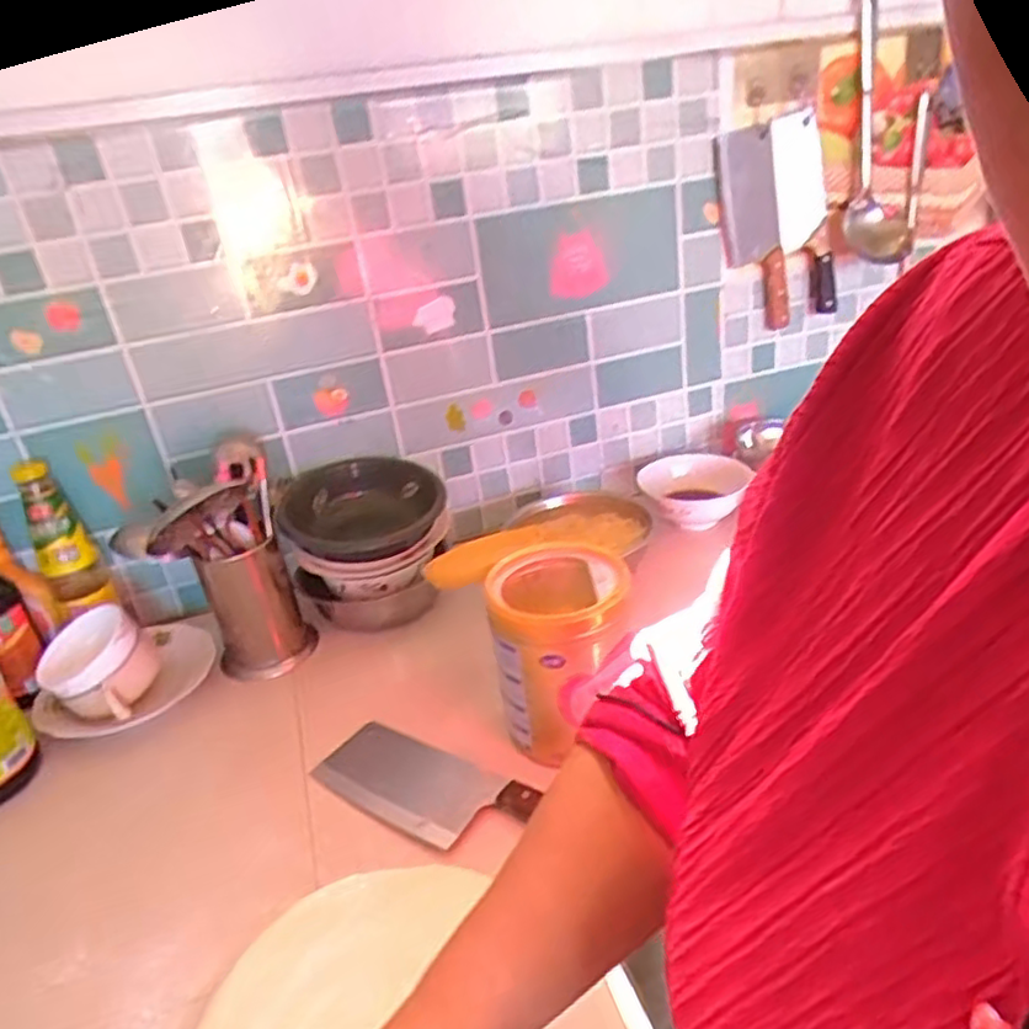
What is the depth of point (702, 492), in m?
1.01
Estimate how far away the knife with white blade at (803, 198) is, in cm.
99.5
